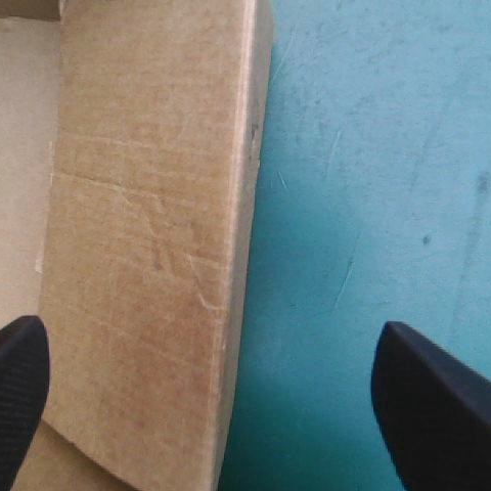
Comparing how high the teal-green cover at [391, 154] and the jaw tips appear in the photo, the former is higher.
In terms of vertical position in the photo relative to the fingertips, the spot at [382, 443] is further down.
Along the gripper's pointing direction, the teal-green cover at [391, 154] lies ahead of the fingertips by 141 millimeters.
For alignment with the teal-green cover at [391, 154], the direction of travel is right.
